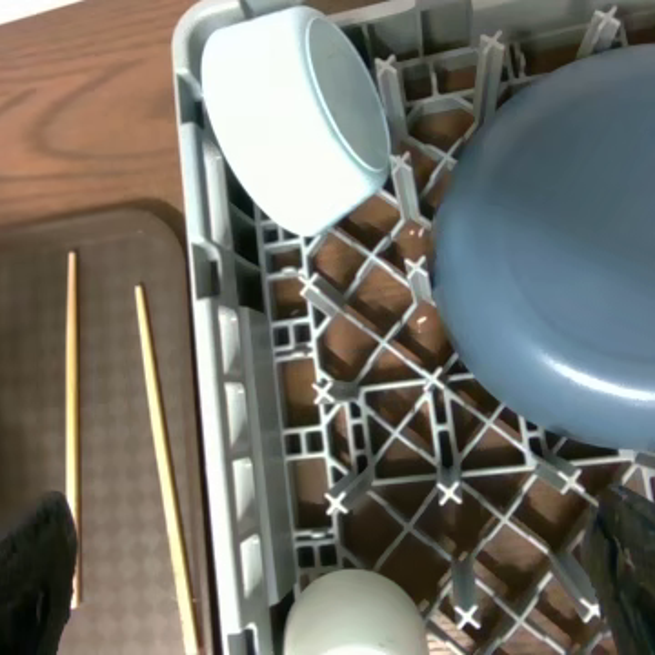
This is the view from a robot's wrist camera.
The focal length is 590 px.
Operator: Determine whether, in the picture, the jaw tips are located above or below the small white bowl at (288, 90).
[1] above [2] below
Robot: [2] below
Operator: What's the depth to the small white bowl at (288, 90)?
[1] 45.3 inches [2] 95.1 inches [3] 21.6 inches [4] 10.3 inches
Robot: [4] 10.3 inches
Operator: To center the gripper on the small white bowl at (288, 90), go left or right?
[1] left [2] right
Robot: [1] left
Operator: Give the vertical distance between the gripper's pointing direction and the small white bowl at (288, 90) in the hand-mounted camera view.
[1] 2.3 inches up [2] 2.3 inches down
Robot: [1] 2.3 inches up
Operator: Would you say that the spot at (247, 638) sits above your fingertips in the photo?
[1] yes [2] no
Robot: [2] no
